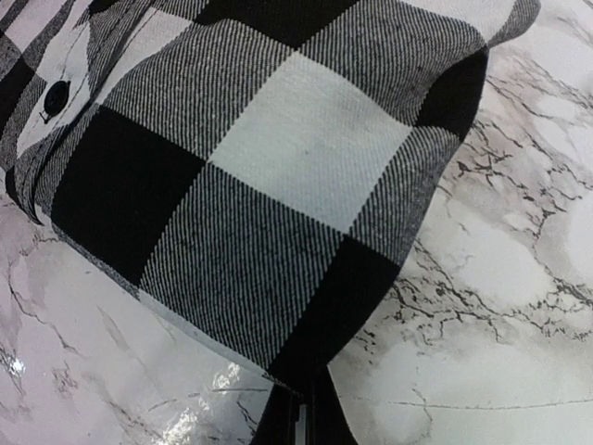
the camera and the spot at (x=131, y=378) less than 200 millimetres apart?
yes
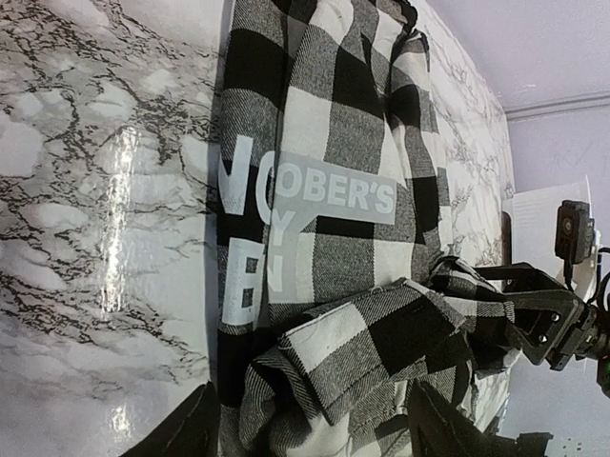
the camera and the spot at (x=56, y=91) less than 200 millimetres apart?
yes
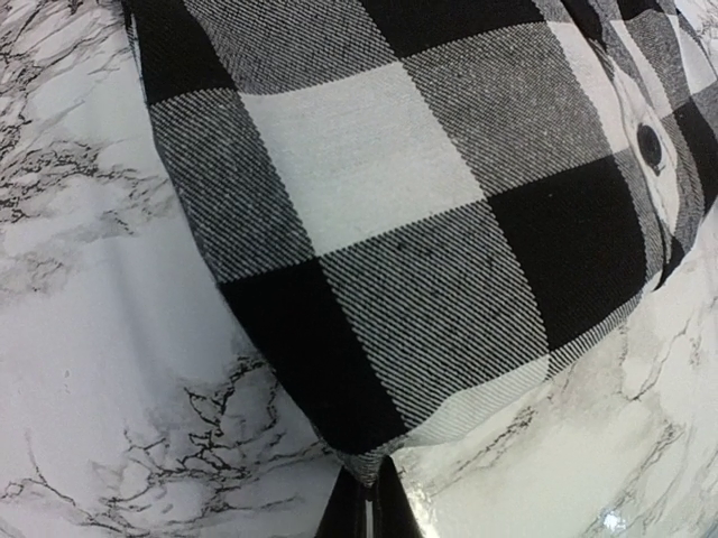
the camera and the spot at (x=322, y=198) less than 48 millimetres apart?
no
